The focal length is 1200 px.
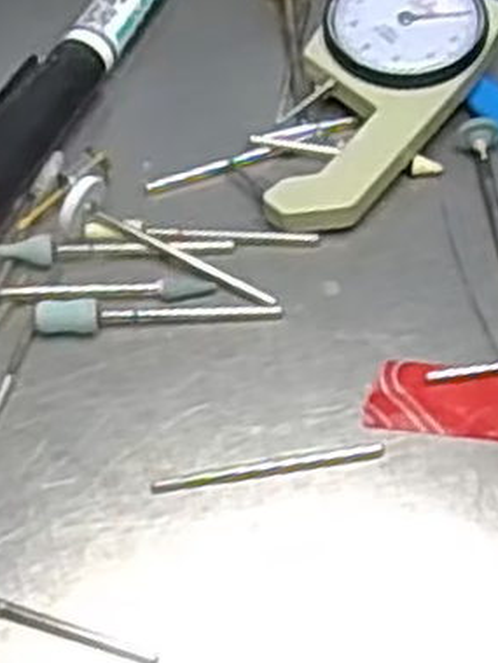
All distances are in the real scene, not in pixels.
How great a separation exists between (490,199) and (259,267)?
5.4 cm

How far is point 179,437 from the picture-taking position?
231 millimetres

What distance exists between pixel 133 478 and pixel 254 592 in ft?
0.103

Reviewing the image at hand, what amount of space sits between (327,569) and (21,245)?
92 millimetres

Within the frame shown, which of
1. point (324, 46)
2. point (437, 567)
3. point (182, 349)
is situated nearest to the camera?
point (437, 567)

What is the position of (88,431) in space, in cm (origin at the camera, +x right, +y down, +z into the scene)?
(-3.0, 1.9, 23.2)

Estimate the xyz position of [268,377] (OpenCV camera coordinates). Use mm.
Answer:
(4, 9, 239)

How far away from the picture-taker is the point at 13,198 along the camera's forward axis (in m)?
0.256

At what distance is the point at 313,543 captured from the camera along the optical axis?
0.719 ft

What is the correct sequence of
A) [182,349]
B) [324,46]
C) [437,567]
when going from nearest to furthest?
[437,567] < [182,349] < [324,46]

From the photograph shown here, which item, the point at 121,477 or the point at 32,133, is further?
the point at 32,133

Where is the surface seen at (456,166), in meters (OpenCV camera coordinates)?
(0.047, -0.037, 0.266)

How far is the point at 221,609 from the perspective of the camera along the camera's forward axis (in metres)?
0.212

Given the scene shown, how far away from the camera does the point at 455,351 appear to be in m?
0.240

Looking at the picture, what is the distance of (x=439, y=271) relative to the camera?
0.253 m

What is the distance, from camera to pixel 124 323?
0.244 m

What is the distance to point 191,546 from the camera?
0.717ft

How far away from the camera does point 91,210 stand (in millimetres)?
253

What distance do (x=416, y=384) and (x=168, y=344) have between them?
5.0 cm

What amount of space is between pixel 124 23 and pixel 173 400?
0.318ft

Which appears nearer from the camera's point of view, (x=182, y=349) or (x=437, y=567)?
(x=437, y=567)

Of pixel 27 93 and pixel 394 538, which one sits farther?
pixel 27 93

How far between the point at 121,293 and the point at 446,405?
6.9 cm
